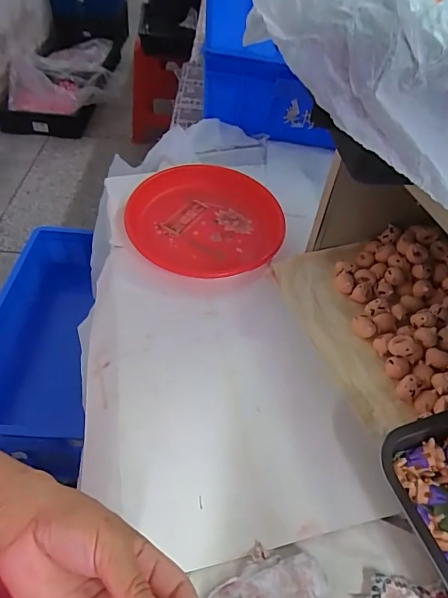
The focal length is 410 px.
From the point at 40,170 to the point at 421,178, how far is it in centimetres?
218.4

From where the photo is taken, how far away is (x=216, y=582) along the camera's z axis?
1.148 ft

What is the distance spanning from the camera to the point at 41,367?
1.037m

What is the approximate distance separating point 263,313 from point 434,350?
0.210m

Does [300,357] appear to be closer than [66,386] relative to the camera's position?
Yes

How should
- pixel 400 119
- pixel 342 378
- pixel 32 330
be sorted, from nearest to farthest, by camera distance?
pixel 400 119 < pixel 342 378 < pixel 32 330

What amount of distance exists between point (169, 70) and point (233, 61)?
161.1 cm

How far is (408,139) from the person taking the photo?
196 mm

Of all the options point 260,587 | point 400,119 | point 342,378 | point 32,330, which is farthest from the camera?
point 32,330

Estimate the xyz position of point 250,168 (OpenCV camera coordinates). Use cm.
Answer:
(5.1, -25.1, 78.4)

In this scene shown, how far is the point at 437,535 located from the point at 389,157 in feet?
1.116

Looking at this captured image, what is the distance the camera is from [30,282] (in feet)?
3.804

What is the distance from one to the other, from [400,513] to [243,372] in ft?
0.696

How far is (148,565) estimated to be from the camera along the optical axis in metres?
0.280

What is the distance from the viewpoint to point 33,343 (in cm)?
107.1

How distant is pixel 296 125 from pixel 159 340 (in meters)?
0.536

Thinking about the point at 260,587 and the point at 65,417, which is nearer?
the point at 260,587

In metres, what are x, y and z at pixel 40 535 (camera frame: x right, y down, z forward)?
(-0.115, 0.149, 0.256)

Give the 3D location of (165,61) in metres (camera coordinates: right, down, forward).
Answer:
(-0.299, -1.203, 2.065)

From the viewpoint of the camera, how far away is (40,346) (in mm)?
1072

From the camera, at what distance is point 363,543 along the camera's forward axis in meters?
0.375

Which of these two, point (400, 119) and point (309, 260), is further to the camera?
point (309, 260)

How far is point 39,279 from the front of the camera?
3.876 ft
